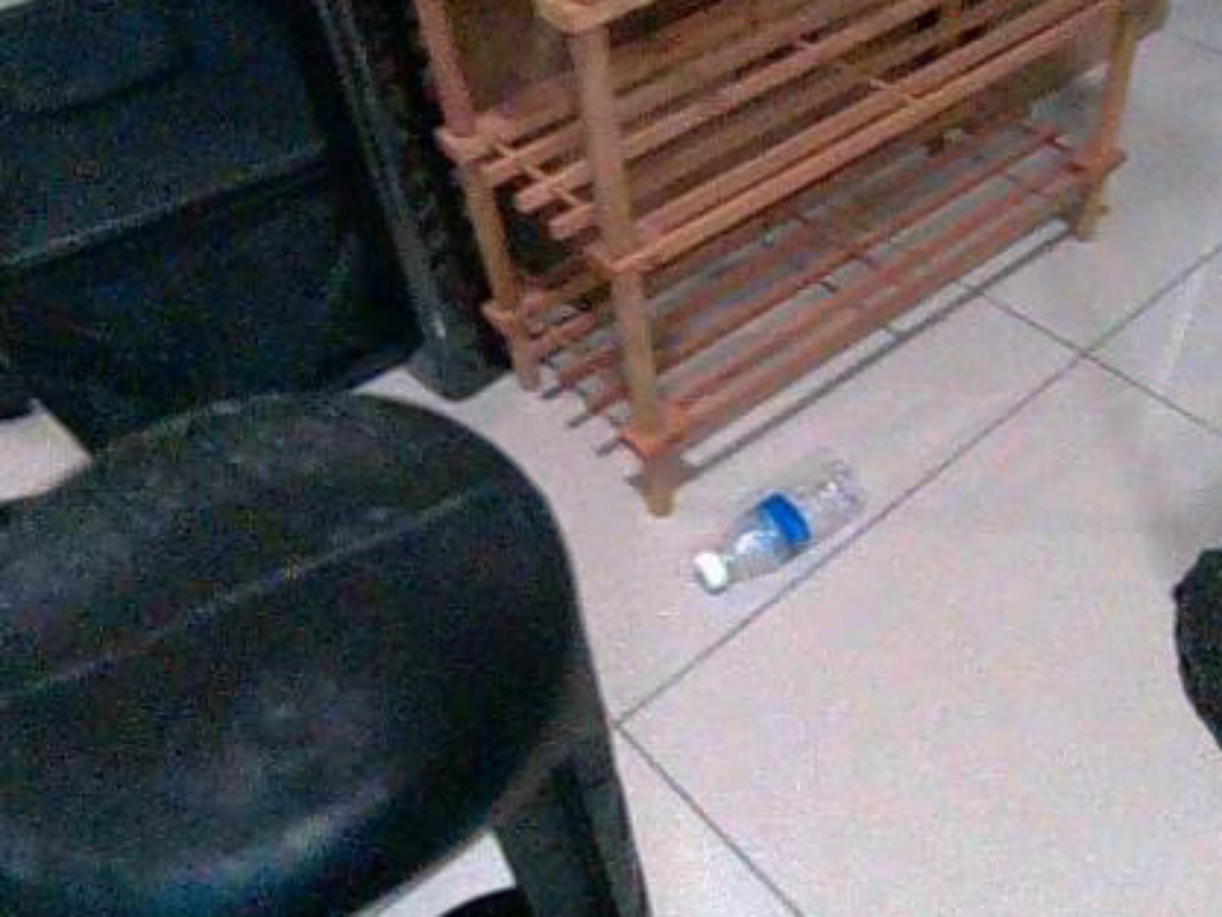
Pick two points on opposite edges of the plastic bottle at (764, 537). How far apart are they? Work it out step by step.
Real size ~ 15.1 cm
Edge pixels: (698, 579), (854, 480)
Apparent size = sqrt((854 - 698)**2 + (579 - 480)**2) = 185 px
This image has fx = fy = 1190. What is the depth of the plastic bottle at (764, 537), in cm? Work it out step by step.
Depth = focal length * real size / apparent size = 1190 * 15.1 / 185 = 97.1 cm
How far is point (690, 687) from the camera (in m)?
0.86
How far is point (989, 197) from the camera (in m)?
1.14
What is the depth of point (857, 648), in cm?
86.6
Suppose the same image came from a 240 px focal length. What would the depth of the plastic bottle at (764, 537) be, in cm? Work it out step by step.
Depth = focal length * real size / apparent size = 240 * 15.1 / 185 = 19.6 cm
